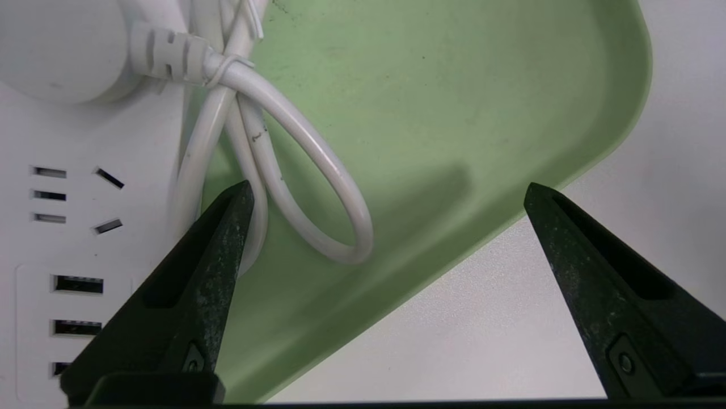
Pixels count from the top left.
Report the depth value at the tray near (453, 114). [metres] Round it.
0.15 meters.
Work out how far the spot at pixel (572, 366) is from the camera's viewpoint. [metres] Round it.
0.19 meters.
Let me know whether the spot at pixel (172, 127) is farther from the camera than 0.07 meters. Reply YES or NO.
YES.
How far away from the viewer does the spot at pixel (22, 176) sit? [metres] Round it.
0.10 meters.
